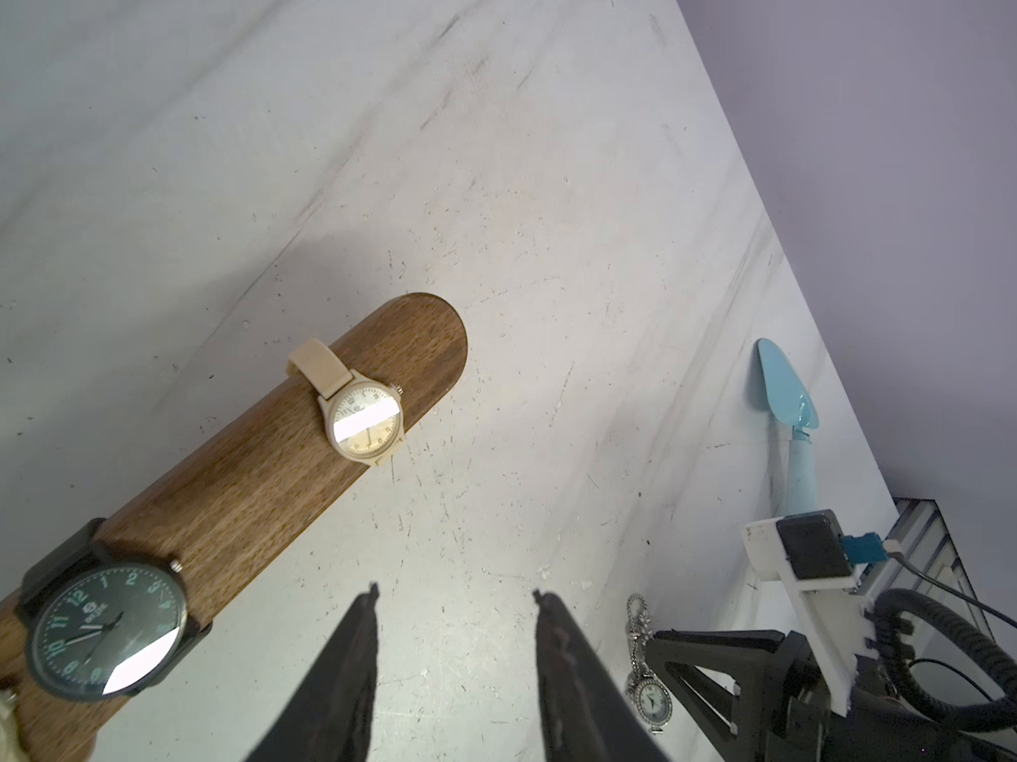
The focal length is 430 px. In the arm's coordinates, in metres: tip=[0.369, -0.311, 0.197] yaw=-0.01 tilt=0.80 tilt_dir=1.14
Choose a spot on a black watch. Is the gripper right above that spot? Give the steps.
Black watch: at (102, 633)
Spot straight below the gripper: (347, 538)
Error right in the image ≈ -0.088 m
Error up in the image ≈ -0.015 m
Image right, in the arm's axes = (cos(yaw), sin(yaw)) = (cos(-0.01), sin(-0.01)) = (1.000, -0.010)
Image up, in the arm's axes = (-sin(yaw), cos(yaw)) = (0.010, 1.000)
Move = error right × image right + error up × image up = -0.088 × (1.000, -0.010) + (-0.015) × (0.010, 1.000) = (-0.088, -0.014) m
New position = tip + move = (0.369, -0.311) + (-0.088, -0.014) = (0.281, -0.325) m
Length of the move = √((-0.088)² + (-0.014)²) = 0.089 m
Lined up (within 0.02 m)? 0.089 ≥ 0.02, so no
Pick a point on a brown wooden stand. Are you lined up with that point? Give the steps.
Brown wooden stand: at (271, 474)
Spot straight below the gripper: (347, 538)
Error right in the image ≈ -0.043 m
Error up in the image ≈ 0.032 m
Image right, in the arm's axes = (cos(yaw), sin(yaw)) = (cos(-0.01), sin(-0.01)) = (1.000, -0.010)
Image up, in the arm's axes = (-sin(yaw), cos(yaw)) = (0.010, 1.000)
Move = error right × image right + error up × image up = -0.043 × (1.000, -0.010) + 0.032 × (0.010, 1.000) = (-0.043, 0.032) m
New position = tip + move = (0.369, -0.311) + (-0.043, 0.032) = (0.326, -0.279) m
Length of the move = √((-0.043)² + 0.032²) = 0.054 m
Lined up (within 0.02 m)? 0.054 ≥ 0.02, so no
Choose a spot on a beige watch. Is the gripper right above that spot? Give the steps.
Beige watch: at (369, 423)
Spot straight below the gripper: (347, 538)
Error right in the image ≈ -0.008 m (measured parallel to the ground, though from here the point appears right of the landing spot)
Error up in the image ≈ 0.051 m
Image right, in the arm's axes = (cos(yaw), sin(yaw)) = (cos(-0.01), sin(-0.01)) = (1.000, -0.010)
Image up, in the arm's axes = (-sin(yaw), cos(yaw)) = (0.010, 1.000)
Move = error right × image right + error up × image up = -0.008 × (1.000, -0.010) + 0.051 × (0.010, 1.000) = (-0.007, 0.051) m
New position = tip + move = (0.369, -0.311) + (-0.007, 0.051) = (0.362, -0.260) m
Length of the move = √((-0.007)² + 0.051²) = 0.051 m
Lined up (within 0.02 m)? 0.051 ≥ 0.02, so no
